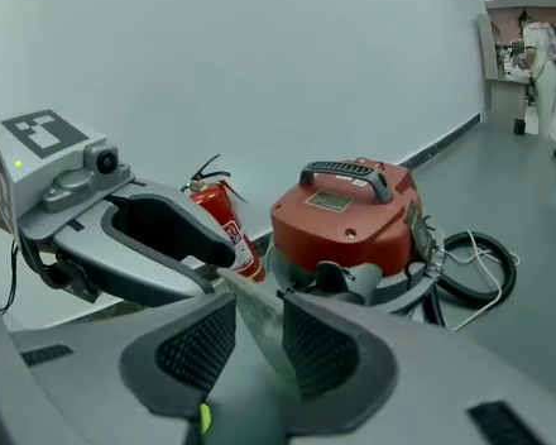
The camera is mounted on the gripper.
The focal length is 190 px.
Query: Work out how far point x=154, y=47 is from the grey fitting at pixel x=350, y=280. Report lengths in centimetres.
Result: Roughly 71 centimetres in a straight line.
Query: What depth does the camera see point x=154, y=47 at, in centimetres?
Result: Point x=154, y=47 sits about 34 centimetres away.
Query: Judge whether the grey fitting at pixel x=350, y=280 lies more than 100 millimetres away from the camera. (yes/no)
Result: Yes
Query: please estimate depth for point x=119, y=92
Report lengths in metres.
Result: Its depth is about 0.36 metres.
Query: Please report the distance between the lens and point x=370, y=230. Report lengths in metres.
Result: It's 0.21 metres away.
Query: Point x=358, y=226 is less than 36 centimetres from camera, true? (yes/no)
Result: Yes
